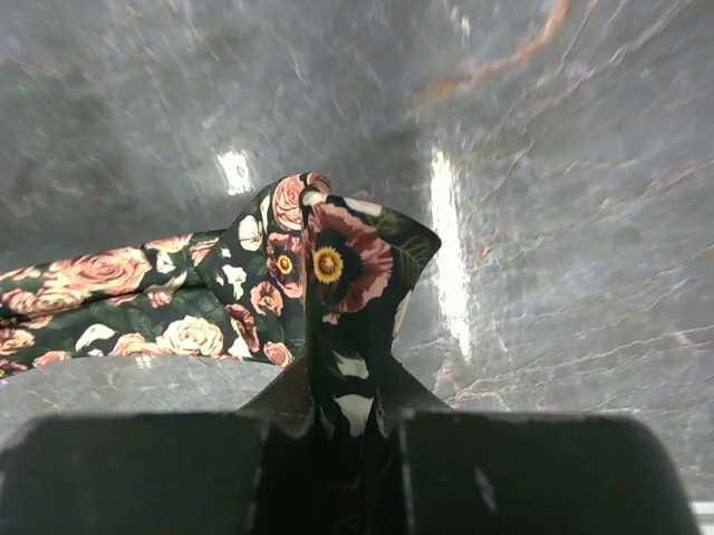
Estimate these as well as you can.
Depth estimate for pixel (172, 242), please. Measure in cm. It's 25.1 cm away.
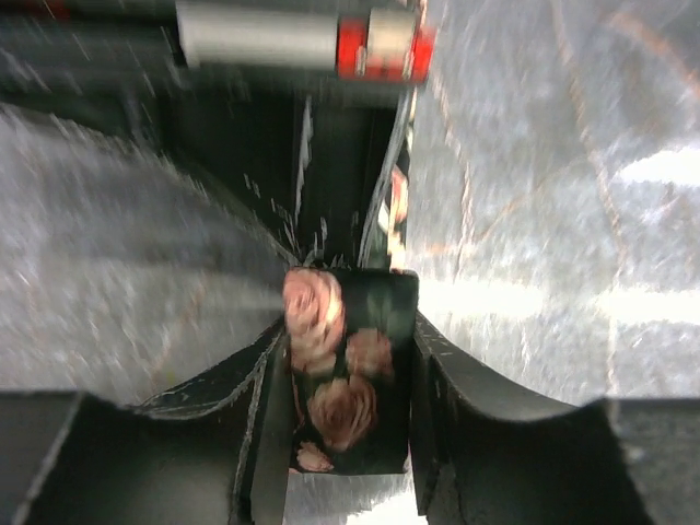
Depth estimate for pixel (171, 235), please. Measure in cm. It's 16.4 cm away.
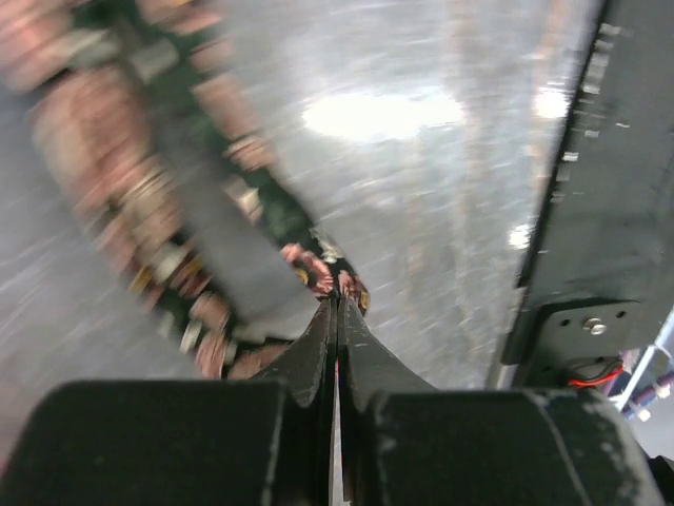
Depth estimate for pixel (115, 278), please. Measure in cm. It's 18.7 cm away.
